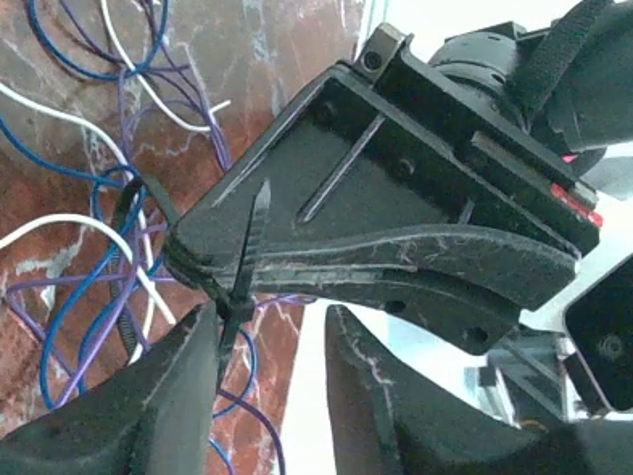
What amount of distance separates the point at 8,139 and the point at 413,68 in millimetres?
127

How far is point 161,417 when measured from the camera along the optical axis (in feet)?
0.260

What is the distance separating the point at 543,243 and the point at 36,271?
155 millimetres

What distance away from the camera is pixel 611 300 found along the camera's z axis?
213mm

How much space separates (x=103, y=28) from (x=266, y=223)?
0.123m

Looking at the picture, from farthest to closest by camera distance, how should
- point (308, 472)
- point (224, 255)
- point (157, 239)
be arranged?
point (308, 472) → point (157, 239) → point (224, 255)

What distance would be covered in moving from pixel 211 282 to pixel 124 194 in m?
0.091

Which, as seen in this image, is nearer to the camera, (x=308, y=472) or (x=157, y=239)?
(x=157, y=239)

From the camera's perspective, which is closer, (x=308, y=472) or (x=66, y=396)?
(x=66, y=396)

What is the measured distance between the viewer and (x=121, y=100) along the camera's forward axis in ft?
0.783

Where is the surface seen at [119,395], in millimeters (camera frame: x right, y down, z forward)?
(-26, 21, 82)

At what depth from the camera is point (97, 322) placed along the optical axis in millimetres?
214

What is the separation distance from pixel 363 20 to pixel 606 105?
36.1 cm

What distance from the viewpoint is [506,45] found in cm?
28.6

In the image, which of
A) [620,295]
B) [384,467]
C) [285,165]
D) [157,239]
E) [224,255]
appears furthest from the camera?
[157,239]

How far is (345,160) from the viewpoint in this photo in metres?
0.187

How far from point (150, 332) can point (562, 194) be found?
0.155 m

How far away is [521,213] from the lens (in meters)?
0.194

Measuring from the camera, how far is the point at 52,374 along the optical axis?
194 millimetres

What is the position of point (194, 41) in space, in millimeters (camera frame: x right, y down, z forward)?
(-58, -93, 296)

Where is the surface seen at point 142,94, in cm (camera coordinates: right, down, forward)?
(-7.2, -5.9, 25.4)

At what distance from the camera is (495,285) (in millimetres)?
195
